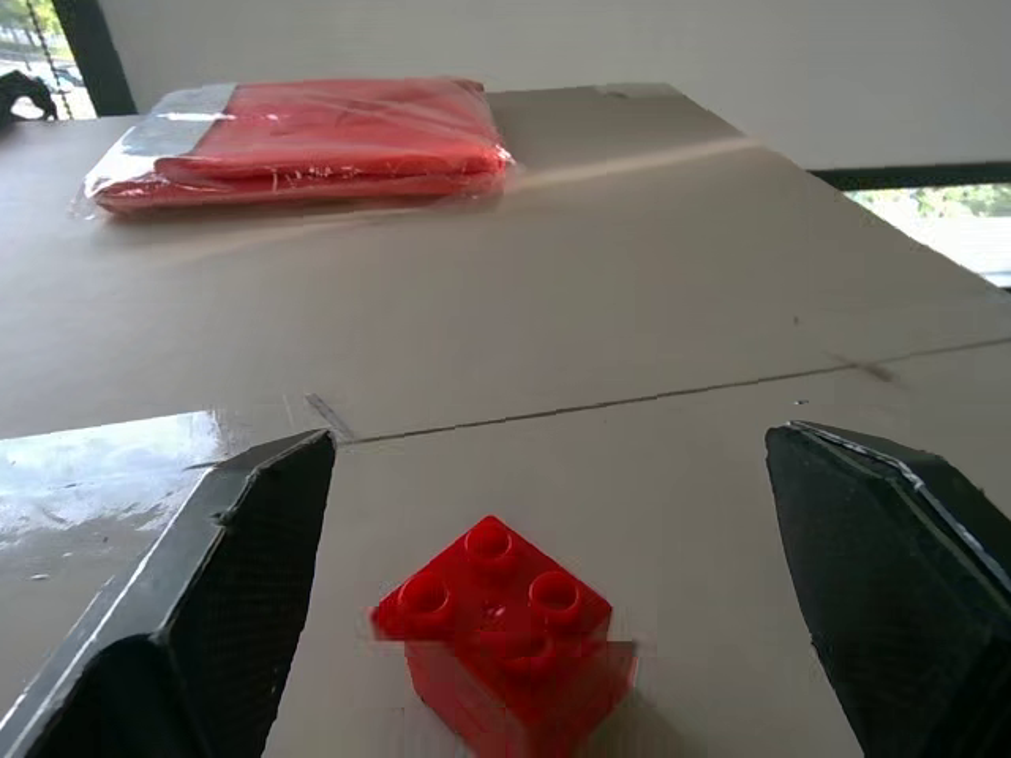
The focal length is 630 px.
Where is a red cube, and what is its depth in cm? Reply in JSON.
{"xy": [514, 662], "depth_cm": 10.8}
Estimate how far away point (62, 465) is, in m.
0.191
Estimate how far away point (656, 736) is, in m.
0.124
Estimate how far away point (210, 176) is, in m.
0.345
